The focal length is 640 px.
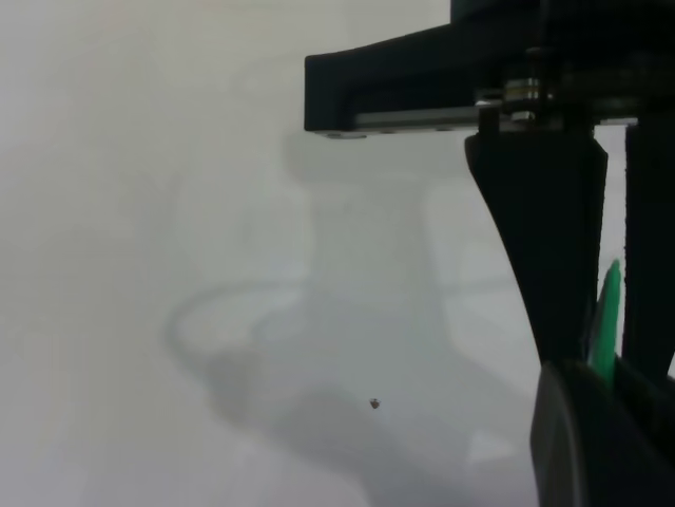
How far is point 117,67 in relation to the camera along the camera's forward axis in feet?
1.223

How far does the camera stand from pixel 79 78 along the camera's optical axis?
0.364m

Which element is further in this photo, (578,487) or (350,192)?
(350,192)

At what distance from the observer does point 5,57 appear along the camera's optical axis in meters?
0.367

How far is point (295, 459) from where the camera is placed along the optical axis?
26.7 centimetres

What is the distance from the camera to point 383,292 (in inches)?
12.46

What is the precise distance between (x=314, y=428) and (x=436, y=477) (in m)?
0.055

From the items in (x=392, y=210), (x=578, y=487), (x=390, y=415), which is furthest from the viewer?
(x=392, y=210)

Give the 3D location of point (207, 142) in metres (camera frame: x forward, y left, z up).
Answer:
(0.352, 0.075, 0.065)

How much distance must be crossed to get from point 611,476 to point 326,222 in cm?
25.7

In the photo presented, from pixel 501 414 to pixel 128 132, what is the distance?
239 mm

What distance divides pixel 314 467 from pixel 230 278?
0.097 meters

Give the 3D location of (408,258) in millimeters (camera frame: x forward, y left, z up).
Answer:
(329, -33, 2)

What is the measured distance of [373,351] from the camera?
29.9 centimetres

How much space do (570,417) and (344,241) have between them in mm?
235

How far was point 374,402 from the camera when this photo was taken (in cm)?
28.5

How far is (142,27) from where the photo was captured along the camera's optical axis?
1.287ft

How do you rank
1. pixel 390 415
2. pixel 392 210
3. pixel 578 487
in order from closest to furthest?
pixel 578 487, pixel 390 415, pixel 392 210

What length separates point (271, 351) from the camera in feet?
0.954

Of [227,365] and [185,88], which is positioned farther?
[185,88]

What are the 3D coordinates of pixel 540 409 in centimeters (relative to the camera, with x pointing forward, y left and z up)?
(11.2, -3.4, -2.6)

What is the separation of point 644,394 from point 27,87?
1.160 feet
